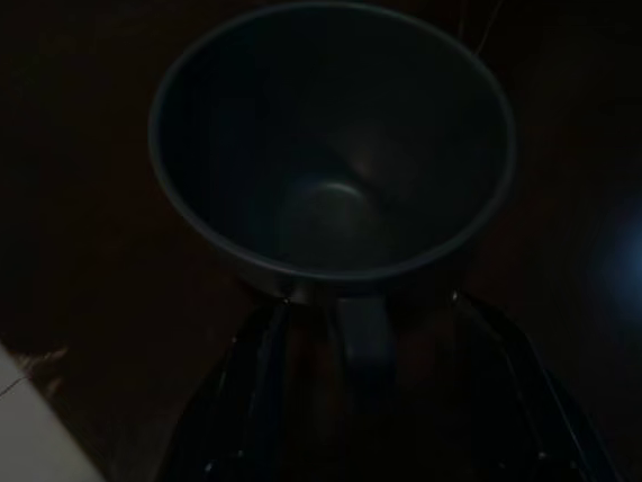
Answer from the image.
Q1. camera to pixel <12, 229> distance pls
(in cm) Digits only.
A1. 20.0

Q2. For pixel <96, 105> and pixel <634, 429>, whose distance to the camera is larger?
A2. pixel <96, 105>

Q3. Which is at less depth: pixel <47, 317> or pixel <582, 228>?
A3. pixel <47, 317>

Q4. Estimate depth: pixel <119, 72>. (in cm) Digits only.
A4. 25.6

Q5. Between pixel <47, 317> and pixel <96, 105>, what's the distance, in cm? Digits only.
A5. 12.0

